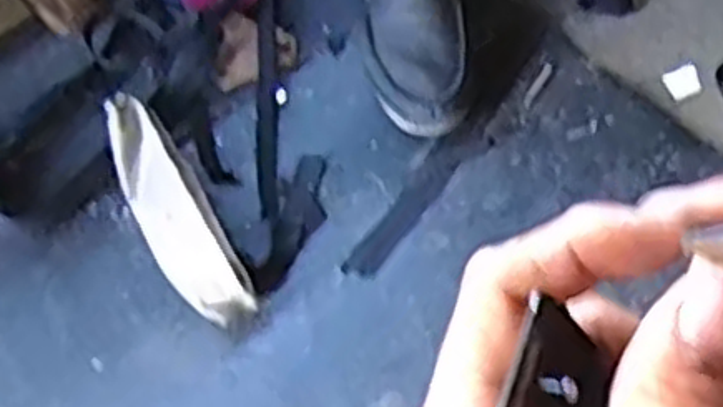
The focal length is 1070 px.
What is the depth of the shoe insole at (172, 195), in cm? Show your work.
Opposite edges: (108, 97), (233, 323)
Physical size ≈ 20.9 cm
Apparent size = √((233 − 108)² + (323 − 97)²) = 258 px
Distance = focal length × physical size ÷ apparent size = 1070 × 20.9 ÷ 258 = 86.7 cm
